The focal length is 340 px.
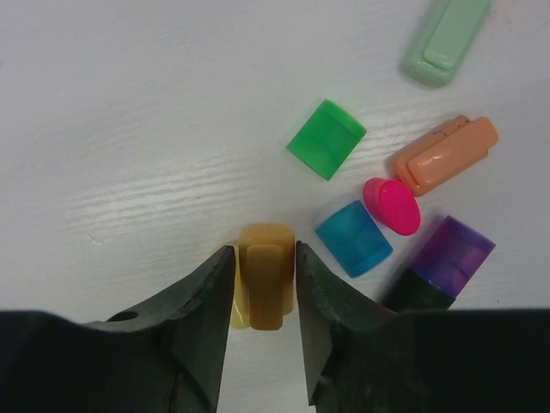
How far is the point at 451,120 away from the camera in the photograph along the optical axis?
15.7 cm

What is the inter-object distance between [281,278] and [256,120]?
82mm

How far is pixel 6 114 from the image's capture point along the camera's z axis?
0.598 feet

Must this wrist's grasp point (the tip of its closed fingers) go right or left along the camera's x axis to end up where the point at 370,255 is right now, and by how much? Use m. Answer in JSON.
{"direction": "right", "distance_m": 0.050}

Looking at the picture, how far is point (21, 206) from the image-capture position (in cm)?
18.7

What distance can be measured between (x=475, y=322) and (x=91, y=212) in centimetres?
19.3

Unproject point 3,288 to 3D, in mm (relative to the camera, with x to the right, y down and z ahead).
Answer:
(-157, 46, 192)

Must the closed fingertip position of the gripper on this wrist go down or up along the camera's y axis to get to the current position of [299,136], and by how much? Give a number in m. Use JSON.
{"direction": "up", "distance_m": 0.054}

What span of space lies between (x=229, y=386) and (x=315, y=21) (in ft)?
0.649

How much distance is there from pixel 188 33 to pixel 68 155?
3.60 inches

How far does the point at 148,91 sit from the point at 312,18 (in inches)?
3.58

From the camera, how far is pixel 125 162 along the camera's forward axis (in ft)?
0.590

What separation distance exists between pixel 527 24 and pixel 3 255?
298mm

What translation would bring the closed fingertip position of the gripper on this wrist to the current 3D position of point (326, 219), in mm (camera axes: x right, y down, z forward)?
(30, -14, 21)

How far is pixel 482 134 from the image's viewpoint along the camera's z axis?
15.0 centimetres

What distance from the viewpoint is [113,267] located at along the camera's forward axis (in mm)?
186

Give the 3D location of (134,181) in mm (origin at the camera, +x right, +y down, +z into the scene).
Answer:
(-76, -15, 181)

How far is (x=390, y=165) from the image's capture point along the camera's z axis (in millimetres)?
170

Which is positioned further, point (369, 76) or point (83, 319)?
point (83, 319)

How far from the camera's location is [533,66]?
161mm

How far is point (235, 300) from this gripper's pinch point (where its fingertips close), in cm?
3.1

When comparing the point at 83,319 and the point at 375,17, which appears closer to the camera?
the point at 375,17

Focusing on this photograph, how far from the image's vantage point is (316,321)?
0.252ft

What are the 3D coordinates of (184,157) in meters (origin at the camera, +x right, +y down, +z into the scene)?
(-0.048, -0.027, 0.177)
